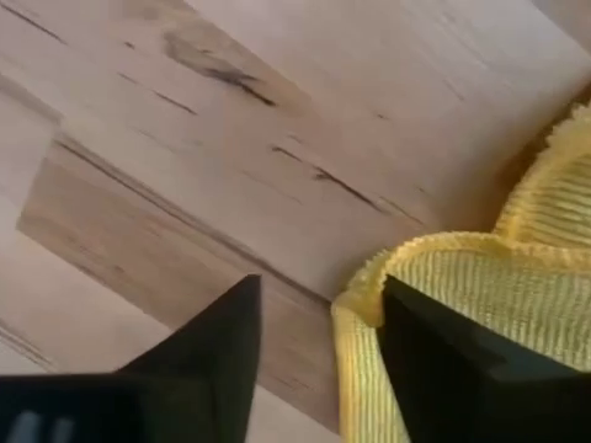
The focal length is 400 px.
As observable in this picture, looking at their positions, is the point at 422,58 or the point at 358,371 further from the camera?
the point at 358,371

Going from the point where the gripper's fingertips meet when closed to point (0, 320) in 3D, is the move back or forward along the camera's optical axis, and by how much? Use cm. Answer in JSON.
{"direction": "forward", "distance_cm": 3.1}

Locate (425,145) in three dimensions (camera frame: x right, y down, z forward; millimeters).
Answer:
(32, -19, 99)

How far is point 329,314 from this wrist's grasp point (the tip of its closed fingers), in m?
0.02

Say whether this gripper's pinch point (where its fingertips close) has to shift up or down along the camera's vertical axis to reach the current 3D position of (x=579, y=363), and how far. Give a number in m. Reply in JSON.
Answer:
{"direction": "down", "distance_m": 0.021}

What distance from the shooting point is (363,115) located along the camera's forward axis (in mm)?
98

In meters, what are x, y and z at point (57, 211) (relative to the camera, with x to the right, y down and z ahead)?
(-0.073, -0.003, 0.119)

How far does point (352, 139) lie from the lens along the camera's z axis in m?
0.10

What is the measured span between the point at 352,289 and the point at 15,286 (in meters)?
0.12

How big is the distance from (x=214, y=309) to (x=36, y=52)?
0.274ft

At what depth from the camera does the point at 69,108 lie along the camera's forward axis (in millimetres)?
106

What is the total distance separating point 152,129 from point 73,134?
0.079ft

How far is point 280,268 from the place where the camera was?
117 millimetres

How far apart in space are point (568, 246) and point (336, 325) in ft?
0.21

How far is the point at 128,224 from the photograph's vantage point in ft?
0.39

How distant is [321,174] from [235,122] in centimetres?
2.6

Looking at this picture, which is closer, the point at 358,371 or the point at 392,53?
the point at 392,53

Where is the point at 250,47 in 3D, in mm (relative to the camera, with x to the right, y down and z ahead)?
(-11, -42, 95)

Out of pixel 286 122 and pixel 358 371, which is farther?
pixel 358 371

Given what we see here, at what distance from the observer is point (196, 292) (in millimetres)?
125

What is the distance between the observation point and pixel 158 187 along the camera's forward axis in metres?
0.11

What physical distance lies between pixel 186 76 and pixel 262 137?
2.4 centimetres

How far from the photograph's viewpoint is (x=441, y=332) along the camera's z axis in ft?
0.23

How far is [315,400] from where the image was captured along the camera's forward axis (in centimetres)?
13.6

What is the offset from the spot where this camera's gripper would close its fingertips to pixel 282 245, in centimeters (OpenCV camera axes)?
(-1.1, -1.2, 0.5)
